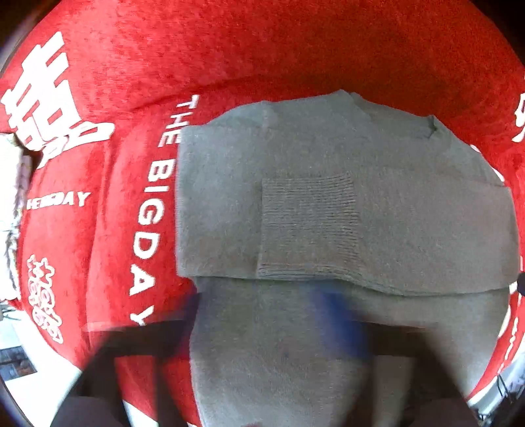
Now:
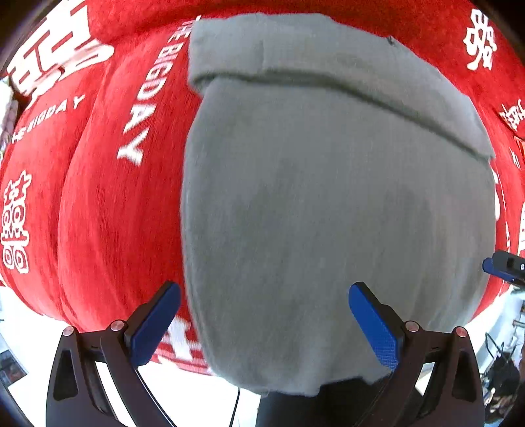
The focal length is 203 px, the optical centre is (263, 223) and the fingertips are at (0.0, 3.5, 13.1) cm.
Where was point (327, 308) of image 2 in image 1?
out of view
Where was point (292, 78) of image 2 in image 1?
[291, 279]
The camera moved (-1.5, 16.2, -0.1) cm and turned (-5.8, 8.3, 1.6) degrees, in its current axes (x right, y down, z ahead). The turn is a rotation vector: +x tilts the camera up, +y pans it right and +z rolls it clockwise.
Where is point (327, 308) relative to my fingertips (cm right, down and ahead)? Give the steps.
Same point in image 1: out of view, so can't triangulate
Depth by eye ≈ 14.6 cm
Right of the camera ≈ 5.1 cm
Down from the camera ≈ 6.8 cm
From the fingertips = (right, down, depth) - fingertips = (5.1, 6.8, 14.6) - (0.0, 3.5, 13.1) = (5.1, 3.3, 1.5) cm
Would the fingertips close on that exact spot? no
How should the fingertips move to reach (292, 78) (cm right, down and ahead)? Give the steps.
Same point in image 1: (291, 279)
Lens distortion: too large to triangulate
Depth by eye ≈ 16.1 cm
Right of the camera ≈ 2.8 cm
Down from the camera ≈ -14.3 cm
From the fingertips = (right, down, depth) - fingertips = (2.8, -14.3, 16.1) - (0.0, 3.5, 13.1) = (2.8, -17.8, 3.0) cm
Would the fingertips close on that exact spot? no
